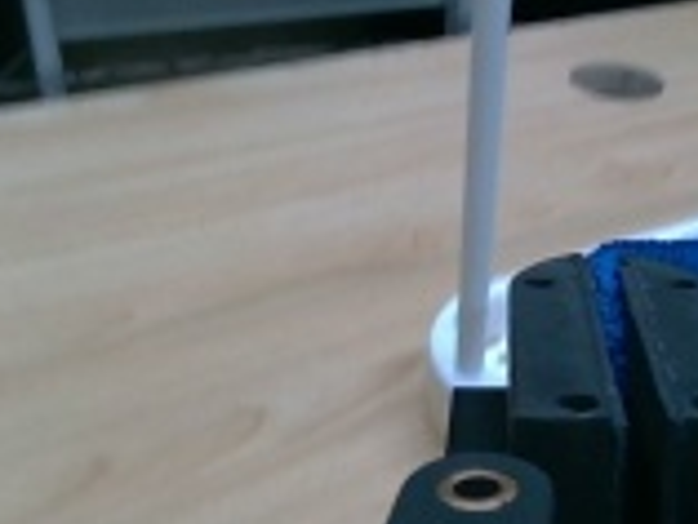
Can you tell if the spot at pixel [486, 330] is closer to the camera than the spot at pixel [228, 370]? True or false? True.
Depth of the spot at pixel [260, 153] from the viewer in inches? About 16.4 inches.
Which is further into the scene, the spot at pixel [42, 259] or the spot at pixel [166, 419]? The spot at pixel [42, 259].
